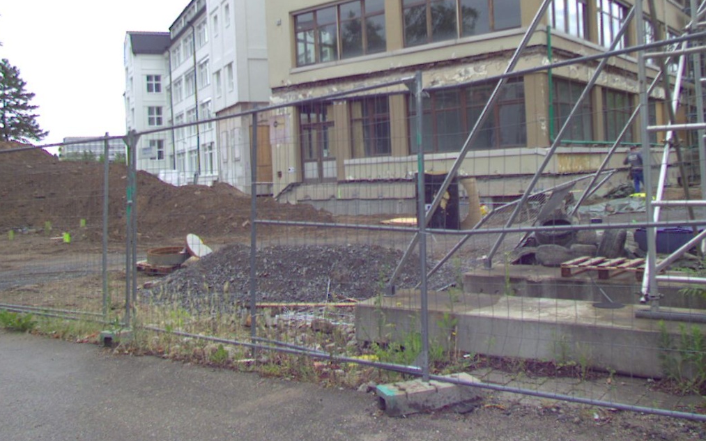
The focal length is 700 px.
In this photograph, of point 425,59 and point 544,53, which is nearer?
point 544,53

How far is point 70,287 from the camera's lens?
10.5 m

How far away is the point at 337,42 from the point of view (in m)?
29.8

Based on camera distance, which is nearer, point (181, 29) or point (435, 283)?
point (435, 283)

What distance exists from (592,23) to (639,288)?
25.3 metres

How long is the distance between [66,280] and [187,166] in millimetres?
63971

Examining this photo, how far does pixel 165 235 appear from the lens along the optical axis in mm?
19702

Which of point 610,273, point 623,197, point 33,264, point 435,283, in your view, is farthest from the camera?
point 623,197

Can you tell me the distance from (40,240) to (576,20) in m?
21.6

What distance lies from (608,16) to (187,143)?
171 ft

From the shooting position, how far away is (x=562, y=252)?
7.63 metres

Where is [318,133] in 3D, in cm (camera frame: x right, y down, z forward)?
(-158, -382, 3102)

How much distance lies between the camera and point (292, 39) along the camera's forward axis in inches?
1232

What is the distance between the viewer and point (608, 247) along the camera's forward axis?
8178 millimetres

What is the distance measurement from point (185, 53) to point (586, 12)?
5393 centimetres

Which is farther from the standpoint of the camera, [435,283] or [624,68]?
[624,68]

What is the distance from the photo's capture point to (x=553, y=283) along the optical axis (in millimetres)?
6881

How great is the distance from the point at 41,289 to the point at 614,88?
87.3 feet

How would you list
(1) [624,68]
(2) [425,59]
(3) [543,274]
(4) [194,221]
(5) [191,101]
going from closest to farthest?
(3) [543,274], (4) [194,221], (2) [425,59], (1) [624,68], (5) [191,101]

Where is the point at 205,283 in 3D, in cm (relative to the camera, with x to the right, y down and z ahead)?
(-202, 83, 954)

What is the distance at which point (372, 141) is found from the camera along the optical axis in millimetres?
29247

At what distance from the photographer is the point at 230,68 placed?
44905 mm

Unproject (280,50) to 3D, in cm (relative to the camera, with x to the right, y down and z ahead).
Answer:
(-337, -767, 3161)
